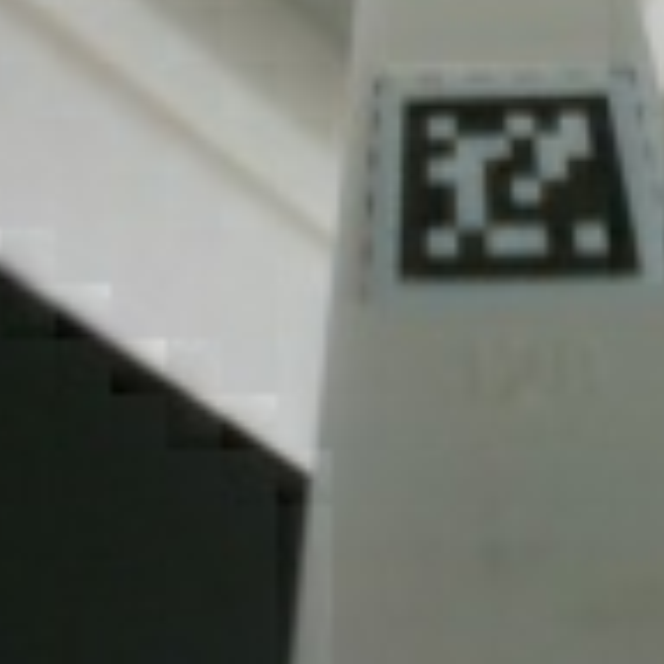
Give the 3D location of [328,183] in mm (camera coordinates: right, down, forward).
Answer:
(-1, -12, 157)

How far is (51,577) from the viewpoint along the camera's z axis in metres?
0.210

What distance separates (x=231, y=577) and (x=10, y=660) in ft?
0.141

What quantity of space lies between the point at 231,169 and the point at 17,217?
0.030 metres

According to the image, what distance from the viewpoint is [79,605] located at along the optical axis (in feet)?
0.693

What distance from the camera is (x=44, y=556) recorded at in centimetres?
20.9

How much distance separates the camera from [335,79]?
0.170 meters

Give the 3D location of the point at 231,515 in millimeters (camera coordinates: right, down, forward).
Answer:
(-18, 19, 204)

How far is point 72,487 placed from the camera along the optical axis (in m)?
0.204

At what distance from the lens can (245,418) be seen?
0.166 metres

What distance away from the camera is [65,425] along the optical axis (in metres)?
0.201

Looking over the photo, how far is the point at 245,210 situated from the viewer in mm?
158

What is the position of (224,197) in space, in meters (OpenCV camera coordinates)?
(-0.015, -0.011, 0.158)

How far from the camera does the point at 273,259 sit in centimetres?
15.9
